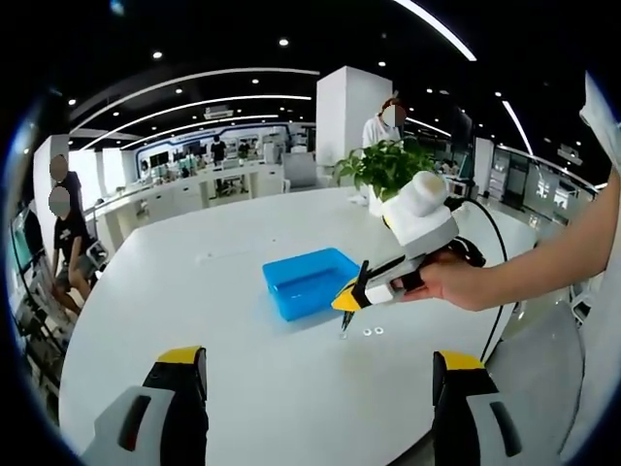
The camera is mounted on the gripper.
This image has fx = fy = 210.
The estimated distance from the potted plant @ 388,167 to pixel 237,364 is 27.3 inches.
From the lens, the potted plant @ 388,167 is about 25.0 inches away.
The segment joining pixel 158,343 and pixel 244,294 has a length of 8.2 inches.
Between pixel 214,220 and pixel 353,268, the distance is 25.6 inches.
Measured from the camera, pixel 237,364 is 10.0 inches away.
The distance from the camera to pixel 231,241 is 23.9 inches.
